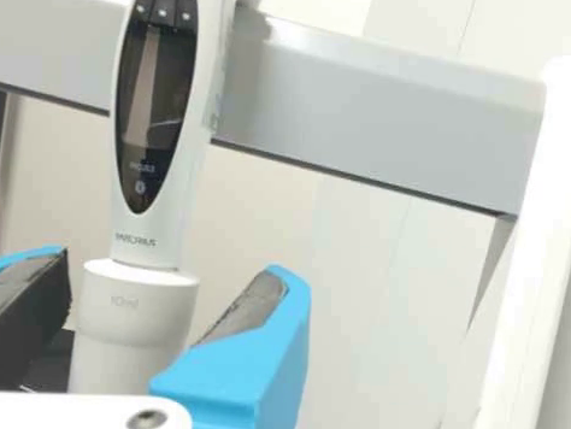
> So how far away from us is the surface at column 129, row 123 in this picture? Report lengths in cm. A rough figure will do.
Around 16 cm
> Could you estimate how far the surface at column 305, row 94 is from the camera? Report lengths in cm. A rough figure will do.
Around 19 cm
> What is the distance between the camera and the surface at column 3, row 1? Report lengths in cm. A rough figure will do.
Around 20 cm
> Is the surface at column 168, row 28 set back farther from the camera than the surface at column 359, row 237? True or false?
False
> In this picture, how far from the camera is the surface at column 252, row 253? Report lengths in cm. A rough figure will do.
Around 91 cm
